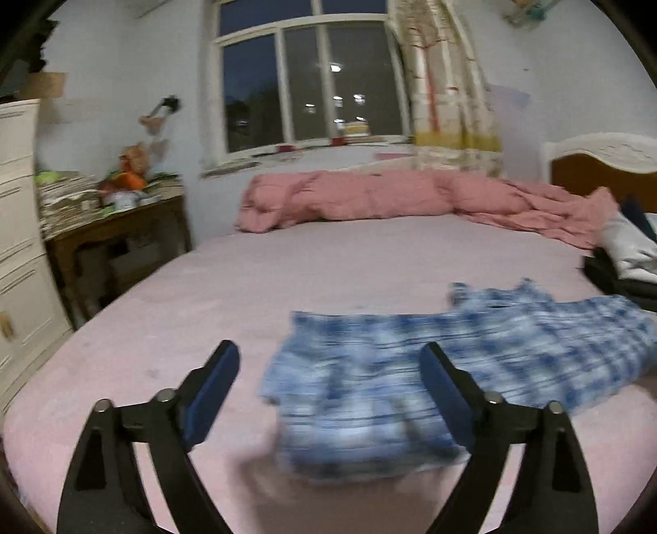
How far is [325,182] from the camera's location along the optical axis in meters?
1.035

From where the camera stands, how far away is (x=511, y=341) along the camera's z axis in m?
0.214

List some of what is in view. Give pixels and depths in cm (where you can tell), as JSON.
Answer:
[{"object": "window", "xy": [308, 82]}, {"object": "cluttered wooden side table", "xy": [119, 230], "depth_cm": 87.3}, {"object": "pink bed sheet", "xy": [329, 263], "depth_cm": 58.7}, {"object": "blue plaid garment", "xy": [383, 383], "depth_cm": 19.5}, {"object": "rumpled pink quilt", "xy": [390, 197], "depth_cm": 99.8}]

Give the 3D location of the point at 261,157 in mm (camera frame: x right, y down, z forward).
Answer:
(-370, -673, 1313)

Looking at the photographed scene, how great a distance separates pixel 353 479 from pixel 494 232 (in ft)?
2.911

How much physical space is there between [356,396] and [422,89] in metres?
1.419

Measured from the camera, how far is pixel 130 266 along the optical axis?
45.29 inches

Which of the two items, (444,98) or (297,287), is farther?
(444,98)

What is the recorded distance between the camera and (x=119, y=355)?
27.7 centimetres

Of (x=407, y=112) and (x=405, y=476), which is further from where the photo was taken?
(x=407, y=112)

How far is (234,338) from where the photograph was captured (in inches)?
12.99

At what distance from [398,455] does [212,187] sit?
61.19 inches

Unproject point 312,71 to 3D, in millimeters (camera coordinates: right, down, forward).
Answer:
(-84, -1274, 1211)

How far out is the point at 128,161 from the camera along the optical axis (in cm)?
105.0

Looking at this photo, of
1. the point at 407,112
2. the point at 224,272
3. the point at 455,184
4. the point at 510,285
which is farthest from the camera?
the point at 407,112

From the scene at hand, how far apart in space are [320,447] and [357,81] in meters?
1.712

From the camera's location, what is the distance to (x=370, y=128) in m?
1.321

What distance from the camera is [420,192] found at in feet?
3.292
